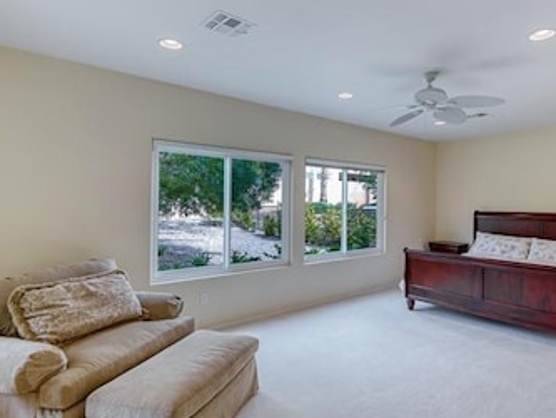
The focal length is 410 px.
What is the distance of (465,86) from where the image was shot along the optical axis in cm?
372

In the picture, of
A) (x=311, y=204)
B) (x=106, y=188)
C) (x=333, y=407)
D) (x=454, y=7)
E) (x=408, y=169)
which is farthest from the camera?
(x=408, y=169)

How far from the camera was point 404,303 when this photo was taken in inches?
209

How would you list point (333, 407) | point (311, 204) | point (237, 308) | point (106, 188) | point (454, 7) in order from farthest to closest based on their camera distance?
1. point (311, 204)
2. point (237, 308)
3. point (106, 188)
4. point (333, 407)
5. point (454, 7)

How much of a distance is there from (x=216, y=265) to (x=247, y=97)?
1.84 meters

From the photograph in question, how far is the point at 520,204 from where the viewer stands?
5809mm

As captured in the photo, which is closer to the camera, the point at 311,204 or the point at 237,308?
the point at 237,308

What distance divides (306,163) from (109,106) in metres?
2.36

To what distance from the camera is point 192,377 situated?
225 cm

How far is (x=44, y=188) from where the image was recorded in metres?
3.48

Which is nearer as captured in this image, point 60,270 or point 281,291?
point 60,270

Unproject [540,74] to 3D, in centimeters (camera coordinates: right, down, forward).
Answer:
(228, -116, 329)

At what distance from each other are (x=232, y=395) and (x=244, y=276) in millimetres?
2072

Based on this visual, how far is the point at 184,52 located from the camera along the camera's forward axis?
10.6 feet

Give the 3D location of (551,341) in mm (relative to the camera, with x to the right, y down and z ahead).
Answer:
(2753, 1327, 3812)

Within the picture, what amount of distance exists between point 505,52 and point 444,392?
252 cm

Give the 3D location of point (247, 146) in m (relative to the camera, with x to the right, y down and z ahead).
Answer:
(-0.29, -0.70, 4.65)

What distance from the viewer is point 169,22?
2.70 meters

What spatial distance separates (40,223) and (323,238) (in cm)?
332

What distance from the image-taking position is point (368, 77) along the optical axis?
11.9ft

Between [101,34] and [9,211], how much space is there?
1.49m

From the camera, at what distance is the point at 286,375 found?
128 inches
